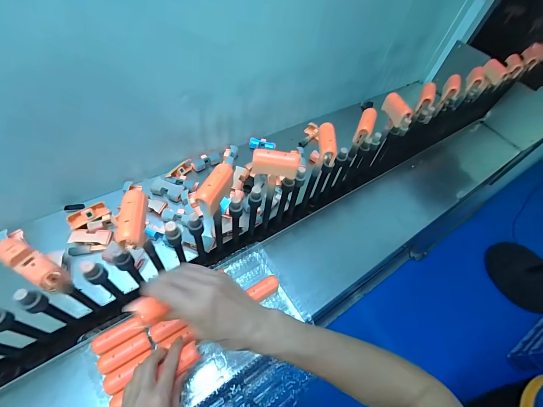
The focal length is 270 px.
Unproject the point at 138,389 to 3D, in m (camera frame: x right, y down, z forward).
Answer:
(-0.173, 0.243, 0.355)

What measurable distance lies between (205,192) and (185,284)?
0.443ft

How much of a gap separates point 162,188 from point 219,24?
40.5 centimetres

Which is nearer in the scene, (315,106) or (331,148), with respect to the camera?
(331,148)

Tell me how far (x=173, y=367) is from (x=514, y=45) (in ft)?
5.726

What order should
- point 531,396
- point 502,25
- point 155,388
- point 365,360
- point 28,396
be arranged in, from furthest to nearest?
point 502,25
point 531,396
point 28,396
point 155,388
point 365,360

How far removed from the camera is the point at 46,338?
454 mm

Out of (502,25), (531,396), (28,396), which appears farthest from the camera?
(502,25)

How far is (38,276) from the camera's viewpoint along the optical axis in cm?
29.3

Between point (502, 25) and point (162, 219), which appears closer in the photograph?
point (162, 219)

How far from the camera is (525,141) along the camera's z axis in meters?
0.990

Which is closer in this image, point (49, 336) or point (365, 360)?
point (365, 360)

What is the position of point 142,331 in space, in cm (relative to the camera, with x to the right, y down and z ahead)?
(-22.2, 22.0, 46.6)

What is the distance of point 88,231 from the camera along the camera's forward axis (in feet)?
1.872

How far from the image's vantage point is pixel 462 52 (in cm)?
100.2

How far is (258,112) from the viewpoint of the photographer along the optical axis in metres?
0.770

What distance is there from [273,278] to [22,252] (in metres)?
0.380

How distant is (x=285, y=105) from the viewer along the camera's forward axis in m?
0.816

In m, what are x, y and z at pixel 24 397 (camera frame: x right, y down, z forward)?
(-0.392, 0.308, 0.435)

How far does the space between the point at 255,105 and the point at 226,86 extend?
105 millimetres

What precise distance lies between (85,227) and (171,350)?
1.129 feet

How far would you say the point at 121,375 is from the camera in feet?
1.401

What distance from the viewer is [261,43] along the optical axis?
660 mm
